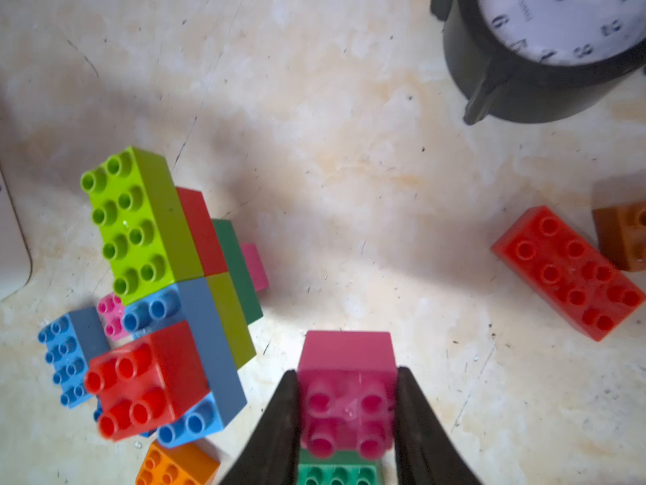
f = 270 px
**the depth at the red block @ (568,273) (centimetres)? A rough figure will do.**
About 13cm from the camera.

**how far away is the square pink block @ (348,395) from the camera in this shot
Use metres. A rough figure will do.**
It's 0.08m away.

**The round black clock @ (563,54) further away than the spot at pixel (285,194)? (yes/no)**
No

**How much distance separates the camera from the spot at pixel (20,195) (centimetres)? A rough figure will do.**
I'd say 27cm.

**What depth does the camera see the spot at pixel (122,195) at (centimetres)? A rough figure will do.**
Around 13cm.

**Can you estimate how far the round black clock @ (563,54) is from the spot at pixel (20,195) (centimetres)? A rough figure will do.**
42cm

